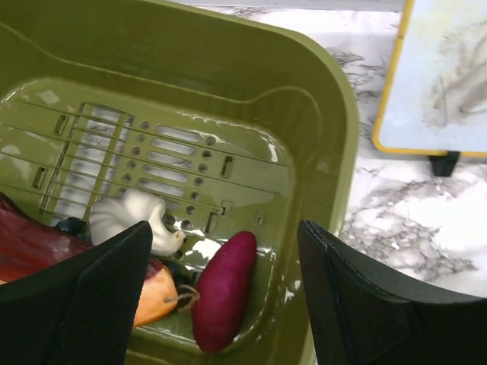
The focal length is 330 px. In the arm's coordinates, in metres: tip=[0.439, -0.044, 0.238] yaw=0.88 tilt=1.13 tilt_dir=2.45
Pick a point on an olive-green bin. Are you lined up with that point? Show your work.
Olive-green bin: at (88, 98)
Spot straight below the gripper: (229, 250)
Error right in the picture ≈ -0.164 m
Error up in the picture ≈ 0.175 m
Picture right, in the arm's axes = (cos(yaw), sin(yaw)) = (cos(0.88), sin(0.88)) = (0.637, 0.771)
Picture up, in the arm's axes = (-sin(yaw), cos(yaw)) = (-0.771, 0.637)
Move = error right × picture right + error up × picture up = -0.164 × (0.637, 0.771) + 0.175 × (-0.771, 0.637) = (-0.239, -0.015) m
Goal = tip + move = (0.439, -0.044) + (-0.239, -0.015) = (0.200, -0.059) m
Length of the move = √((-0.239)² + (-0.015)²) = 0.239 m
Lined up (within 0.02 m)? 0.239 ≥ 0.02, so no
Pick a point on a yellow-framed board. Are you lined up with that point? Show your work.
Yellow-framed board: at (471, 96)
Spot straight below the gripper: (229, 250)
Error right in the picture ≈ 0.240 m
Error up in the picture ≈ 0.148 m
Picture right, in the arm's axes = (cos(yaw), sin(yaw)) = (cos(0.88), sin(0.88)) = (0.637, 0.771)
Picture up, in the arm's axes = (-sin(yaw), cos(yaw)) = (-0.771, 0.637)
Move = error right × picture right + error up × picture up = 0.240 × (0.637, 0.771) + 0.148 × (-0.771, 0.637) = (0.039, 0.279) m
Goal = tip + move = (0.439, -0.044) + (0.039, 0.279) = (0.478, 0.235) m
Length of the move = √(0.039² + 0.279²) = 0.282 m
Lined up (within 0.02 m)? 0.282 ≥ 0.02, so no
